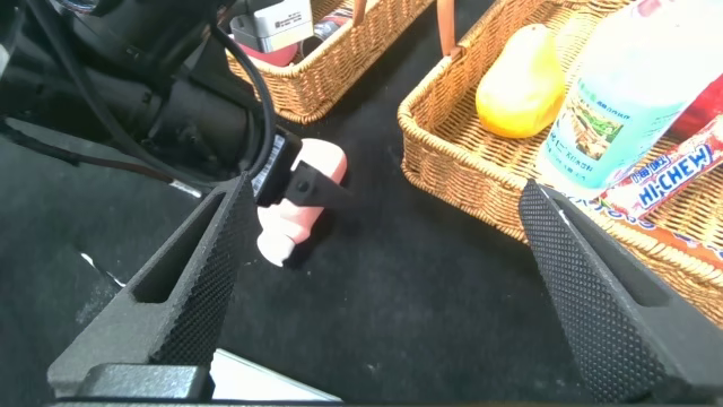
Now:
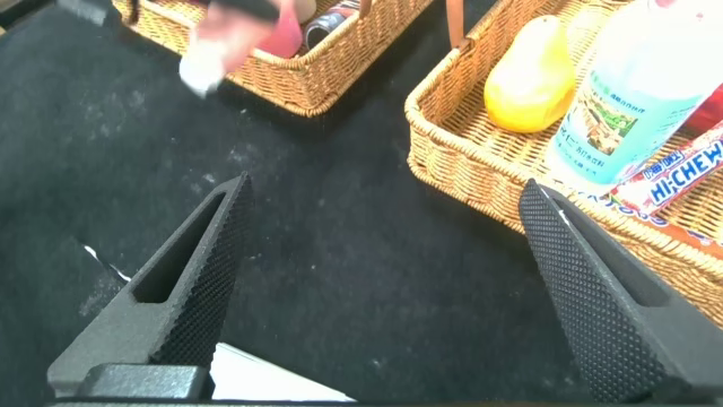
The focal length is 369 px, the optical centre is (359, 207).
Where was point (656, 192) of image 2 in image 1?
[644, 196]
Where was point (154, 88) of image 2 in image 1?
hidden
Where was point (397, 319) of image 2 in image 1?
[391, 323]
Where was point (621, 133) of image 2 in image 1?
[608, 139]
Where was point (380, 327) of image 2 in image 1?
[375, 331]
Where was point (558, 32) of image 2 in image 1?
[546, 40]
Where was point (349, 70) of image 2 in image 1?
[343, 77]
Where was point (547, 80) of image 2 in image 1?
[537, 87]
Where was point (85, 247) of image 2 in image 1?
[81, 254]
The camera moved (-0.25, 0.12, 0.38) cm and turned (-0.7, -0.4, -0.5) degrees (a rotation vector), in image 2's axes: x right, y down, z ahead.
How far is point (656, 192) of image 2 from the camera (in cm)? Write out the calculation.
In image 1: (644, 196)
Lens distortion: small
Without the rotation = (644, 196) rotated by (0.7, 0.4, 0.5) degrees = (648, 194)
Parallax in x = 648 − 656 = -8 px, too small to triangulate
Estimated depth ≈ 25.3 cm
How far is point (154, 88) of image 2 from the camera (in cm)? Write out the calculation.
In image 1: hidden, so can't triangulate
Estimated depth ≈ 44.8 cm
